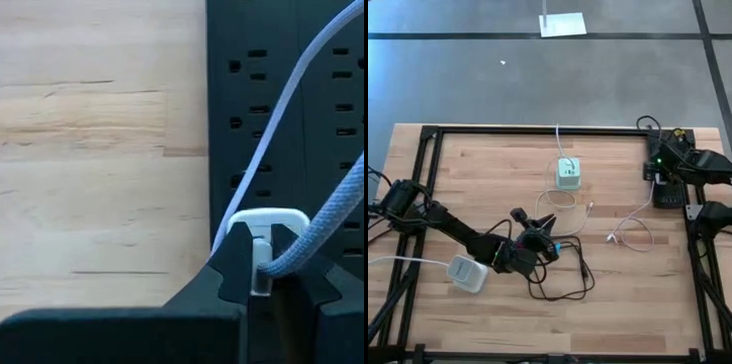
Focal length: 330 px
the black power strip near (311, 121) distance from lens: 0.160 m.
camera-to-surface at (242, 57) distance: 0.169 m.
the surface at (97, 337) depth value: 0.037 m.
